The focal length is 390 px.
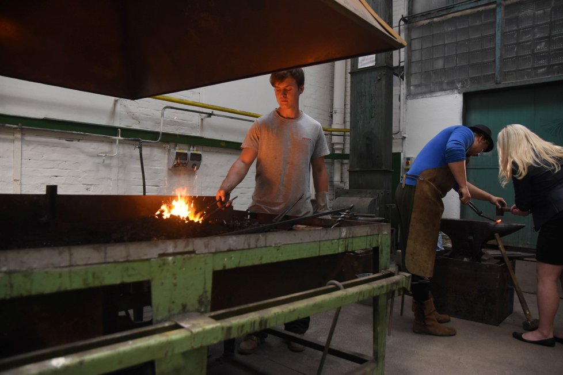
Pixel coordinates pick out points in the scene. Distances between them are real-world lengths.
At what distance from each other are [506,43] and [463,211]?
105 inches

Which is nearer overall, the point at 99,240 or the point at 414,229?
the point at 99,240

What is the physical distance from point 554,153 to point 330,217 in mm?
1749

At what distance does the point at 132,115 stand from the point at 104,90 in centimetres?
206

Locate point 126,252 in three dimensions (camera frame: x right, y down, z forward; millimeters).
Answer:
(-413, 173, 1028)

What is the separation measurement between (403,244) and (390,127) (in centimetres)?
227

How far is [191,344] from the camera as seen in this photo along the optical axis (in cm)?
103

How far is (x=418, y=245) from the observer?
291cm

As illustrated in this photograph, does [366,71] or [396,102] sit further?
[396,102]

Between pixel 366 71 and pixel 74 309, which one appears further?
pixel 366 71

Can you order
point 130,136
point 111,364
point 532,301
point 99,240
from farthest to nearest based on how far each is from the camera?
point 130,136 → point 532,301 → point 99,240 → point 111,364

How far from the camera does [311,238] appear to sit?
1.50 meters

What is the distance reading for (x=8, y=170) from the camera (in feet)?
12.7

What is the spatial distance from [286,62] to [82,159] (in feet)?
10.5

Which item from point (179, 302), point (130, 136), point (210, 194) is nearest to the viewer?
point (179, 302)

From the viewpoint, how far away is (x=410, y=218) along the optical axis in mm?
3021

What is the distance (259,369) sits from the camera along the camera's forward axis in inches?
88.7

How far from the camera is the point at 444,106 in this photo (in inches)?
252

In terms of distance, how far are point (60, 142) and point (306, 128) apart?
304cm

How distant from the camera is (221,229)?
193cm

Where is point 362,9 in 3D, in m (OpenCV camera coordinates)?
(0.37, -0.82, 1.77)

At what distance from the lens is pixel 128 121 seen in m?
4.73

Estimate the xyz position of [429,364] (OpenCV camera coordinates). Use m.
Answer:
(0.93, 1.12, 2.43)
